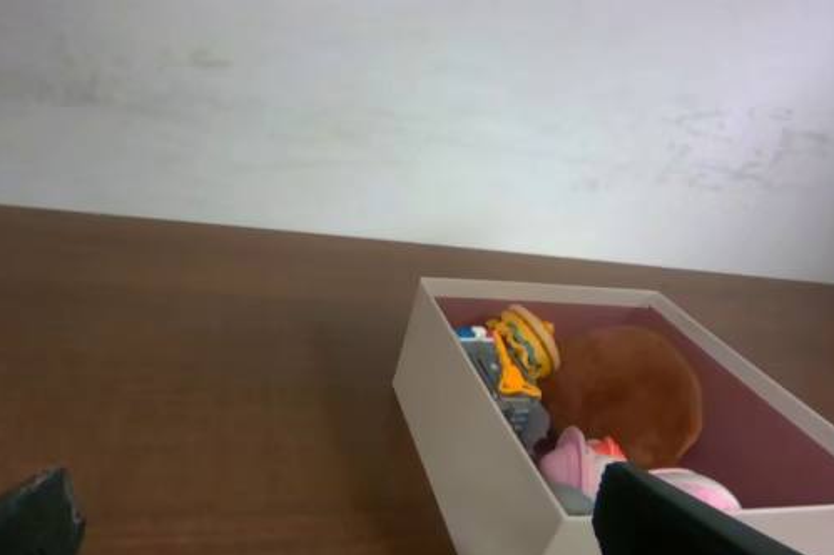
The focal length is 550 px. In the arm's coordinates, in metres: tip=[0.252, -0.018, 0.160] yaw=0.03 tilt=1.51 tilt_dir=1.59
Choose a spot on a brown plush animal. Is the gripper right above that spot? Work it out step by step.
Brown plush animal: at (625, 386)
Spot straight below the gripper: below the image
Offset right in the image ~ 0.195 m
Offset up in the image ~ 0.198 m
Image right, in the arm's axes = (cos(yaw), sin(yaw)) = (cos(0.03), sin(0.03)) = (1.000, 0.030)
Image up, in the arm's axes = (-sin(yaw), cos(yaw)) = (-0.030, 1.000)
Move = offset right * image right + offset up * image up = 0.195 * (1.000, 0.030) + 0.198 * (-0.030, 1.000) = (0.189, 0.204) m
Target = tip + move = (0.252, -0.018) + (0.189, 0.204) = (0.441, 0.186) m
Length of the move = sqrt(0.189**2 + 0.204**2) = 0.278 m
Lined up (within 0.02 m)? 0.278 >= 0.02, so no
